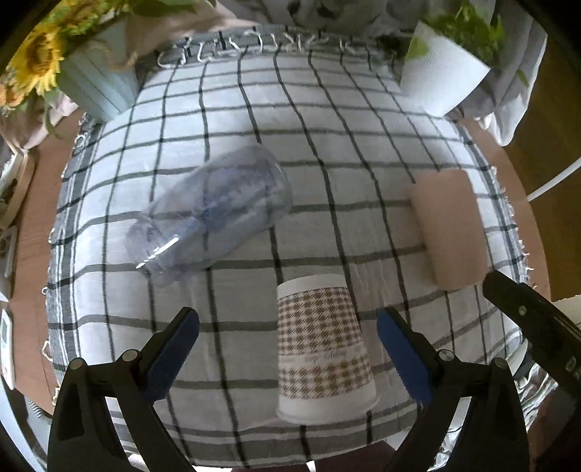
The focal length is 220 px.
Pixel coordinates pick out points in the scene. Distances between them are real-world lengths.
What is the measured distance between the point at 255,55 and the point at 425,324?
1.526ft

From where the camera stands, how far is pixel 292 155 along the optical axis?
21.9 cm

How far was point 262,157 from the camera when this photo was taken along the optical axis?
0.14 m

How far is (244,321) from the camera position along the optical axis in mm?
171

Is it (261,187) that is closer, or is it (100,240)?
(261,187)

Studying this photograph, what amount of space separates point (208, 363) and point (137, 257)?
101 mm

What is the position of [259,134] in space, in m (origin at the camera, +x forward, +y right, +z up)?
(0.225, -0.032, 0.125)

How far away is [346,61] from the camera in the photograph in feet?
0.97

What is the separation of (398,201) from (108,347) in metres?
0.34

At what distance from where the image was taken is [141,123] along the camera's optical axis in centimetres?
22.4

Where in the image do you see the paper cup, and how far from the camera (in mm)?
(321, 349), 116 mm

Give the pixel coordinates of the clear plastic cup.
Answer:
[210, 222]

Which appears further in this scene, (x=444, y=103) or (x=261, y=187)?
(x=444, y=103)

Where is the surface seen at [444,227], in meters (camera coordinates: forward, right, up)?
(0.161, 0.137, 0.017)

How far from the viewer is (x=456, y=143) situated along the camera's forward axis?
0.850 feet

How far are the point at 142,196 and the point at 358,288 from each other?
230 mm

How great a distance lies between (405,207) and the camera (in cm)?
21.3

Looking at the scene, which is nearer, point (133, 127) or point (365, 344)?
point (365, 344)

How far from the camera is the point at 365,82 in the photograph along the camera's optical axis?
0.28 meters
